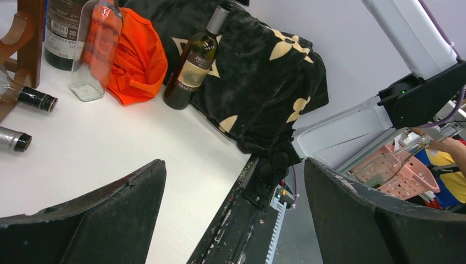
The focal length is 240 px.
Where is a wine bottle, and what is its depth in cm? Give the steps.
Location: (15, 140)
Edges: (11, 149), (16, 131)
Size in the image = sqrt((16 - 11)^2 + (149 - 131)^2) = 19 px
True size ≈ 2.6 cm
Distance = focal length * true size / size in the image = 240 * 2.6 / 19 = 32.8 cm
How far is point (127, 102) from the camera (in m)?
0.541
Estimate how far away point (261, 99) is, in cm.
62.5
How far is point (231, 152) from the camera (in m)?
0.646
